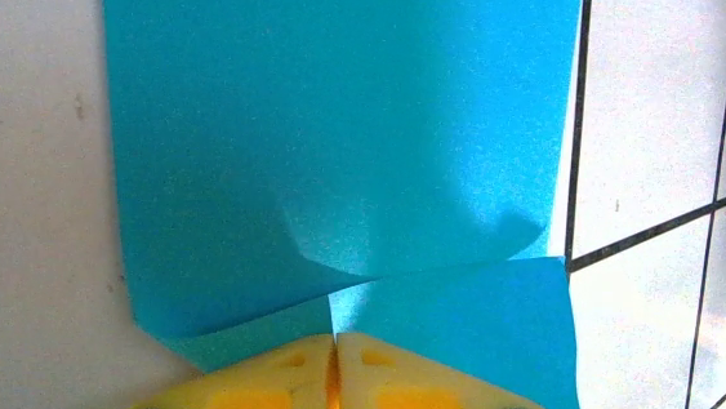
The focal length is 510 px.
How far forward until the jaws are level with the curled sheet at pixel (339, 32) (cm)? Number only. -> 1.7
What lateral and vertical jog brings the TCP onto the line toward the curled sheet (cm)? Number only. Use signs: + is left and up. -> -0.2, +5.5
